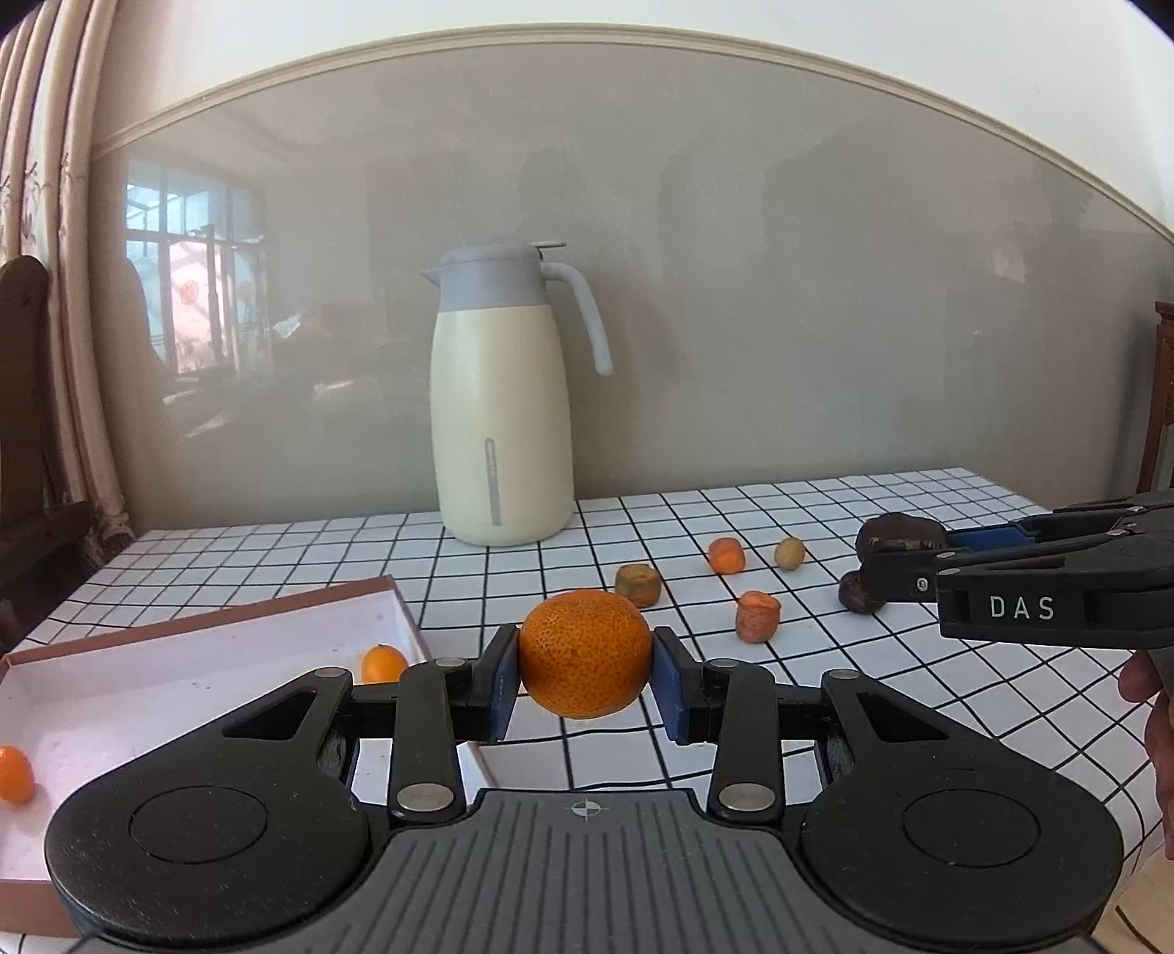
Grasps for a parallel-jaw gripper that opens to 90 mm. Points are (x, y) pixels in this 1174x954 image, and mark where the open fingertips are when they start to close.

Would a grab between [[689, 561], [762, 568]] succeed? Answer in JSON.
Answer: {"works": true}

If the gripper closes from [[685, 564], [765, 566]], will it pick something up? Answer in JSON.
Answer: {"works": true}

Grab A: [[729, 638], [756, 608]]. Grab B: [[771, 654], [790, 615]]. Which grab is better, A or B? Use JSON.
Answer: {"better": "A", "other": "slips"}

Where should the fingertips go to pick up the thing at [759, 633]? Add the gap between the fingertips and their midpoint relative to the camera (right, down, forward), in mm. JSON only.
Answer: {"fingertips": [[720, 622], [792, 631]], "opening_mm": 51, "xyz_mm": [115, 82, 353]}

